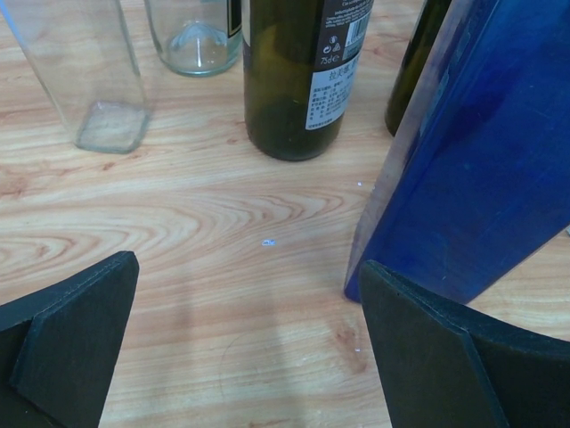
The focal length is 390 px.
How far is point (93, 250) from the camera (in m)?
0.251
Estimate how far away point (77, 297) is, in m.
0.100
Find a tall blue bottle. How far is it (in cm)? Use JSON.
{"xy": [489, 152], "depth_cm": 11.8}
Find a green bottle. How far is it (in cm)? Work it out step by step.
Pixel: (302, 80)
Edges: (244, 80), (354, 80)
Apparent span = 354 − 244 = 110 px
True span ≈ 7.0 cm
Depth = focal length × true span / apparent span = 390 × 7.0 / 110 = 24.8 cm
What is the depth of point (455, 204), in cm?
13.9
